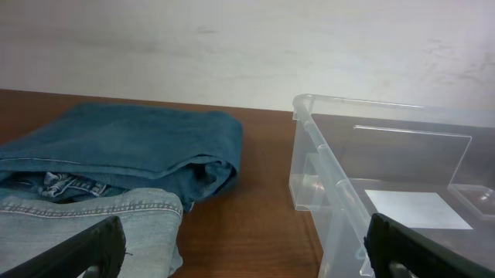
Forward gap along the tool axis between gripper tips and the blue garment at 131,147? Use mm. The blue garment at 131,147: 228 mm.
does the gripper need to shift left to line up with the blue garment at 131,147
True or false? true
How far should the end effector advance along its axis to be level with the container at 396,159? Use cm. 27.1 cm ahead.
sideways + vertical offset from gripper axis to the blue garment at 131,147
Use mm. It's 157 mm left and 85 mm down.
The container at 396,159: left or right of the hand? For the container at 396,159, it's right.
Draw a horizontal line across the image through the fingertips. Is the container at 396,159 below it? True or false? False.
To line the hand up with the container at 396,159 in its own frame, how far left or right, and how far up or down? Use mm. It's 234 mm right and 130 mm down.
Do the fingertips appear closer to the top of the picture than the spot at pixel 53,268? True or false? True.
